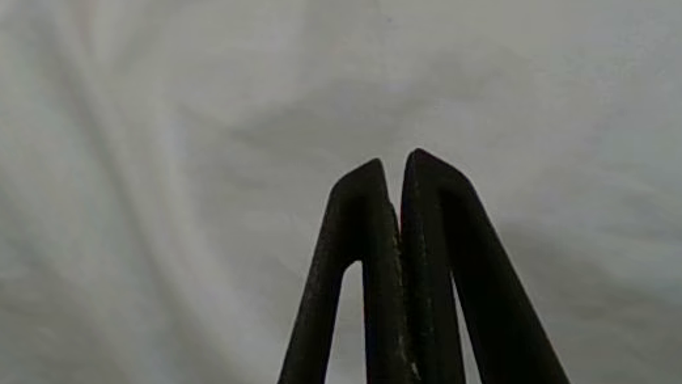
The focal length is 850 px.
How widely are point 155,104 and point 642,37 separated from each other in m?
0.17

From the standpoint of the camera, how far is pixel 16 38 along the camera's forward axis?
312 millimetres

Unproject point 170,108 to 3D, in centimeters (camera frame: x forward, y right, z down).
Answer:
(30.8, -6.2, -3.0)

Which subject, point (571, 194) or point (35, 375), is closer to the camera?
point (571, 194)

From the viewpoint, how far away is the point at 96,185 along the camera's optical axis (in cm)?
30.3

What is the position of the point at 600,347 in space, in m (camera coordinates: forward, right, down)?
(0.277, 0.084, 0.051)

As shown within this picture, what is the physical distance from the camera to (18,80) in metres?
0.31

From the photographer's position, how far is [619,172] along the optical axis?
0.26 m

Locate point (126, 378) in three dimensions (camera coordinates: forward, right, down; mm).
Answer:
(316, -82, 70)

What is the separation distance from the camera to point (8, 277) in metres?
0.31

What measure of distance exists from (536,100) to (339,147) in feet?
0.22

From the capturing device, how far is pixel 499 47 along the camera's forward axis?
0.28 meters

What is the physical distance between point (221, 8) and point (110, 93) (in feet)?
0.18

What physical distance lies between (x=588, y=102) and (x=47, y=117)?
187 millimetres

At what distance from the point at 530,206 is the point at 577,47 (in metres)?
0.06

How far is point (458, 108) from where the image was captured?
0.28 metres

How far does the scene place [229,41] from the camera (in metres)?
0.32

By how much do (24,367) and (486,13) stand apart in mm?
225

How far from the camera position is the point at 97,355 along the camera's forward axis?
317 mm
